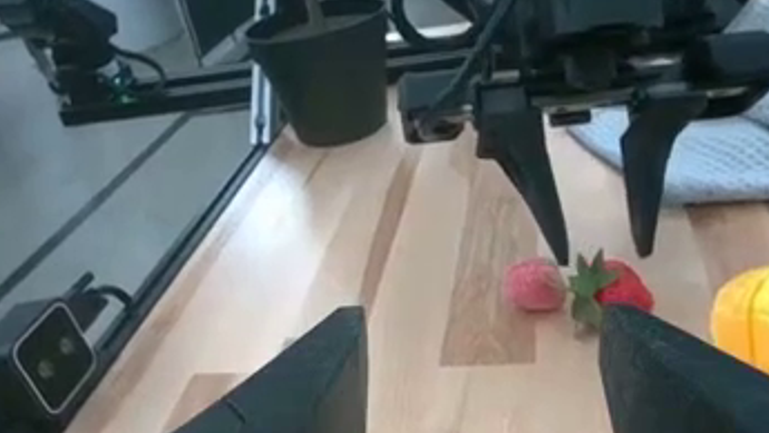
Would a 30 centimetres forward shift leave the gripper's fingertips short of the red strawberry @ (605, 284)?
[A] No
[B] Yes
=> A
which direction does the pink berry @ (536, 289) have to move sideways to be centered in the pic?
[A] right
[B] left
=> B
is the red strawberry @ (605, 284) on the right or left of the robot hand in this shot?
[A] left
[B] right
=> B
